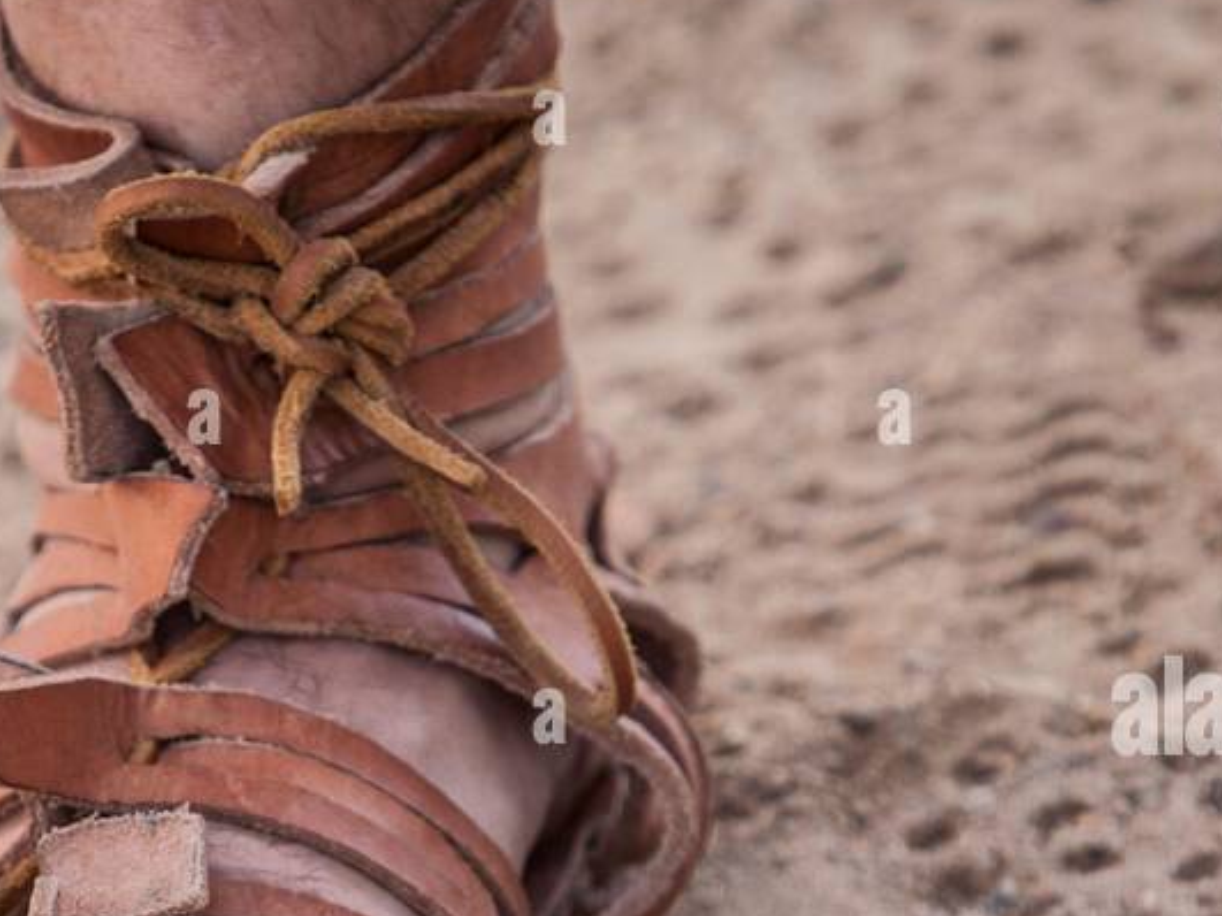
**Question:** Depth of the tied lace knot located at (362, 330) from the viewer? Round it. Write numbers in words.
**Answer:** sixty-two centimetres

**Question:** dist the roman caliga sandal located at (148, 873) to the tied lace knot located at (362, 330)? Round it. Write numbers in words.
**Answer:** eight centimetres

**Question:** How far off is the roman caliga sandal located at (148, 873) from whoever took this picture? Round it. Write numbers in words.
**Answer:** sixty centimetres

**Question:** Which of the point at (1220, 670) and the point at (309, 166) is at the greater distance from the camera?
**Answer:** the point at (1220, 670)

**Question:** Kindly provide the distance between the point at (309, 166) and the point at (298, 562). Round it. Write numbers in words.
**Answer:** five centimetres

**Question:** Distance, the point at (426, 353) to the point at (1220, 670)? Round it. Write numbers in words.
**Answer:** seventeen centimetres

**Question:** Tell me the distance from the viewpoint to the point at (426, 353). Round it. Write numbers in words.
**Answer:** sixty-three centimetres

**Question:** Report the depth value at the point at (298, 562). Round it. Write numbers in words.
**Answer:** sixty-three centimetres

